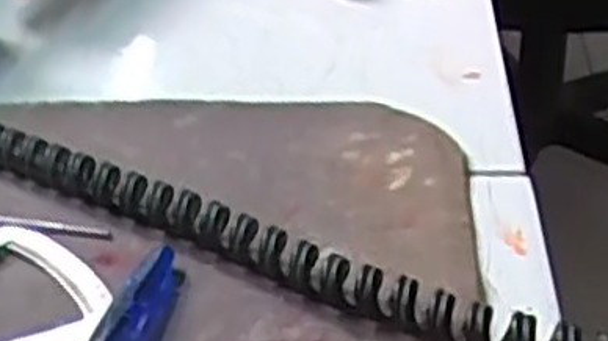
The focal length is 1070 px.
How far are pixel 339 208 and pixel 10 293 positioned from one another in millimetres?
100

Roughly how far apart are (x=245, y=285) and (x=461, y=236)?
0.064m

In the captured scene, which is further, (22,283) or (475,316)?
(22,283)

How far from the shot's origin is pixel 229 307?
288mm

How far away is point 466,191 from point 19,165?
5.60 inches

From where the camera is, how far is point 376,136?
14.01 inches

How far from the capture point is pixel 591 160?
155.6 cm

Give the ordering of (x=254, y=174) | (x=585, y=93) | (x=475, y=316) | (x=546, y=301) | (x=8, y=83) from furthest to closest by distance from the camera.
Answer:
(x=585, y=93) → (x=8, y=83) → (x=254, y=174) → (x=546, y=301) → (x=475, y=316)

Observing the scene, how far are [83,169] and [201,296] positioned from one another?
0.064 metres

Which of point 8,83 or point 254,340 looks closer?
point 254,340

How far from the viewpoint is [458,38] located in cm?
42.6

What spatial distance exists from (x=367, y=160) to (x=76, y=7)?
6.70 inches

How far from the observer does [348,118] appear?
36.2 centimetres

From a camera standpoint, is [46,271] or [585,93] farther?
[585,93]

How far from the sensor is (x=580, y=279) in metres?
1.379

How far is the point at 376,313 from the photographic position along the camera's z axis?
0.907 feet

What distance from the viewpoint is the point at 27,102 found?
378mm

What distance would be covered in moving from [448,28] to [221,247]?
17.0cm

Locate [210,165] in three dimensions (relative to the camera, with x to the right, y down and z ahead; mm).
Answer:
(-30, -2, 346)

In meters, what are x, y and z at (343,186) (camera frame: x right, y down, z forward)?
(0.012, 0.005, 0.329)

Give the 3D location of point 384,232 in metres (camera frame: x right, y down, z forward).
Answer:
(0.024, 0.018, 0.315)

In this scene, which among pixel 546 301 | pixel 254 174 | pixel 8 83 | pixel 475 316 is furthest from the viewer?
pixel 8 83

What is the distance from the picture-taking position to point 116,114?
1.213 feet
